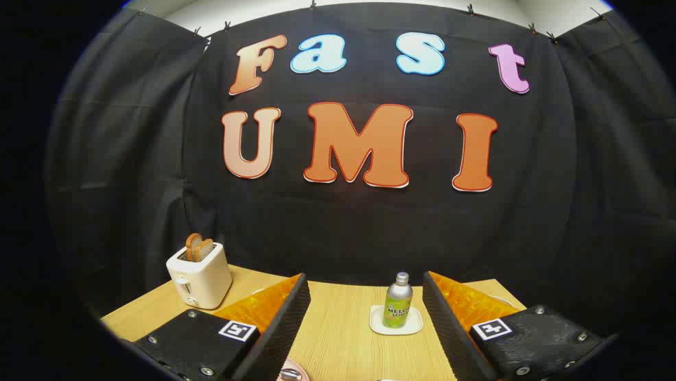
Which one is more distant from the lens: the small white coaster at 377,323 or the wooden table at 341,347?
small white coaster
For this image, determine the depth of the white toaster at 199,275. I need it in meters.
0.452
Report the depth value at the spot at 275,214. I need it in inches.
33.8
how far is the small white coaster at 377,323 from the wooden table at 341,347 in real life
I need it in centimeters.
13.4
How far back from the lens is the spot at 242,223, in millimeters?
912
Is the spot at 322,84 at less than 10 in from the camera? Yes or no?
no
